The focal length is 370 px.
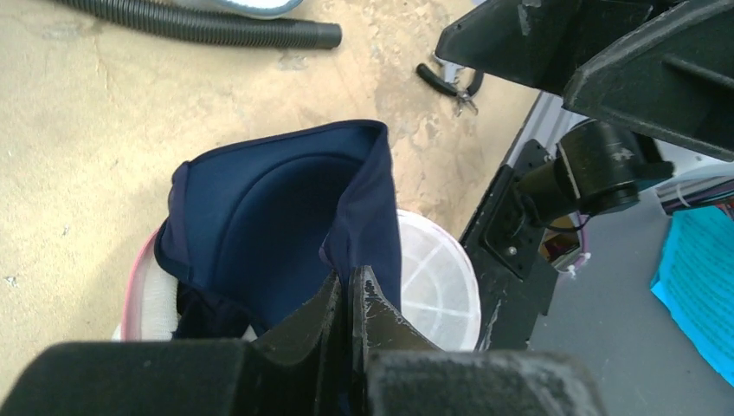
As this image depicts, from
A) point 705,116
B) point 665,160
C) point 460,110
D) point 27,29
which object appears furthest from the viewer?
point 460,110

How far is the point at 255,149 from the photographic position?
0.215m

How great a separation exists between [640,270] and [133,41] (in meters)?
0.659

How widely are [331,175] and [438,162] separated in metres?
0.231

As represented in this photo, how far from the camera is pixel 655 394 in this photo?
17.57 inches

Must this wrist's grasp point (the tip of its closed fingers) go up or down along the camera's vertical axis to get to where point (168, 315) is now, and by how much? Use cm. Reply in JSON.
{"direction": "down", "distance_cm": 3.4}

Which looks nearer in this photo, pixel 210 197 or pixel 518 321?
pixel 210 197

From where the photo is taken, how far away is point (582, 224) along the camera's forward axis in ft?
1.541

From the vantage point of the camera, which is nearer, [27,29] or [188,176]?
[188,176]

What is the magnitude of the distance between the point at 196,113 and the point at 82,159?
8.5 centimetres

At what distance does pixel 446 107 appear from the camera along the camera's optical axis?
0.452 meters

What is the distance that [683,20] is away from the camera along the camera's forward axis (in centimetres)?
11.1

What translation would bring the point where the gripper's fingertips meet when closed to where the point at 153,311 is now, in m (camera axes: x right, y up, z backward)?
(-0.115, -0.031, -0.059)

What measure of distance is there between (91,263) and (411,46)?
400 millimetres

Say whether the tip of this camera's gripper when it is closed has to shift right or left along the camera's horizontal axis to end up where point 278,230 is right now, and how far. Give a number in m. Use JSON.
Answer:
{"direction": "left", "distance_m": 0.047}

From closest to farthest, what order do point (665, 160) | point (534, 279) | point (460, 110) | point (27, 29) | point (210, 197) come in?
point (210, 197) < point (27, 29) < point (665, 160) < point (534, 279) < point (460, 110)

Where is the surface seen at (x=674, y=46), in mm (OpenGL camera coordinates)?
(96, 52, -117)

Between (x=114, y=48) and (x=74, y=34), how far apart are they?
0.082 ft

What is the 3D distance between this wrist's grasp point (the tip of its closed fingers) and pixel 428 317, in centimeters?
20.4

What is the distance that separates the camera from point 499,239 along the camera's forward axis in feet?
1.316

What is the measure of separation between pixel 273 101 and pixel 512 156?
0.996 ft

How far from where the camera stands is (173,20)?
0.297m

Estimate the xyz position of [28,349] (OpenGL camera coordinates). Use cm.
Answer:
(-19.2, -7.7, -20.6)

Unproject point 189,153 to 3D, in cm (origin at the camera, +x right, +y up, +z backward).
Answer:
(-14.1, 4.5, -28.6)

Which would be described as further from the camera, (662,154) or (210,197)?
(662,154)

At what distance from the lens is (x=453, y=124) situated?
17.63 inches

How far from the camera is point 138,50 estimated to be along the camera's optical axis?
11.55 inches
